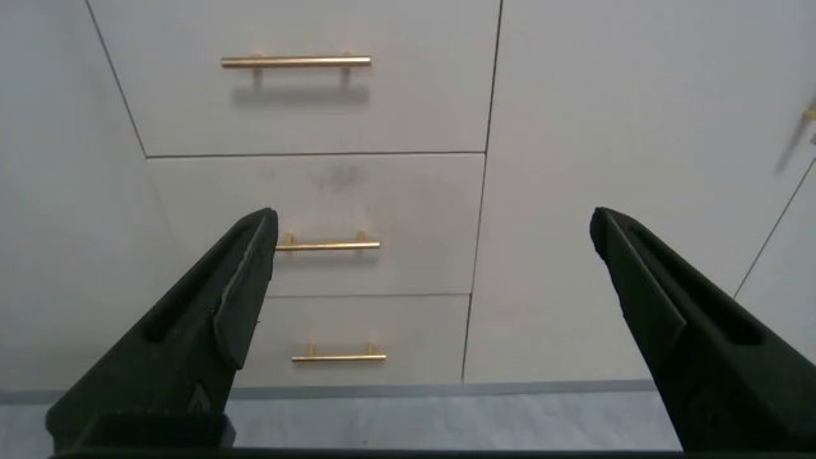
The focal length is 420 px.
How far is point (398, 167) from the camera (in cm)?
51.0
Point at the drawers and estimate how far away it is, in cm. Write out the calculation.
Location: (319, 115)
Edge pixels: (120, 77), (487, 77)
Apparent size = 487 − 120 = 367 px
Physical size ≈ 39.2 cm
Depth = focal length × physical size / apparent size = 420 × 39.2 / 367 = 44.9 cm
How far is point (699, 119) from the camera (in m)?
0.479
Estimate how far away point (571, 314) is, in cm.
66.6
